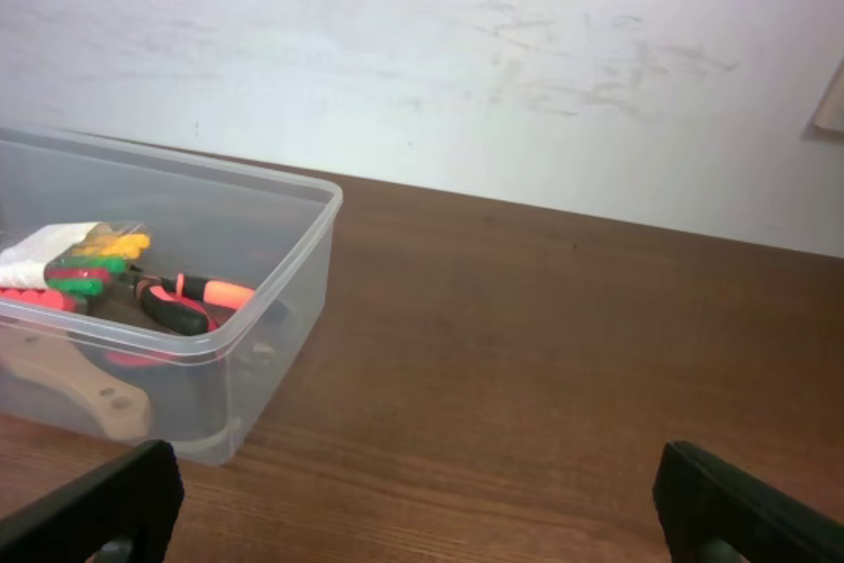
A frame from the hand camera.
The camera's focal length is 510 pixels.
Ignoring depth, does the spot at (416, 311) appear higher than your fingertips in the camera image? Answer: Yes.
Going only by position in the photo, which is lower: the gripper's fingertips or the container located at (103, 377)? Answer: The gripper's fingertips.
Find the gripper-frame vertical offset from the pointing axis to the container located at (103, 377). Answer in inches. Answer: 2.7 down
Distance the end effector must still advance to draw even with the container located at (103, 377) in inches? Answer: 4.8
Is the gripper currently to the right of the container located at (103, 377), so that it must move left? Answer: Yes.
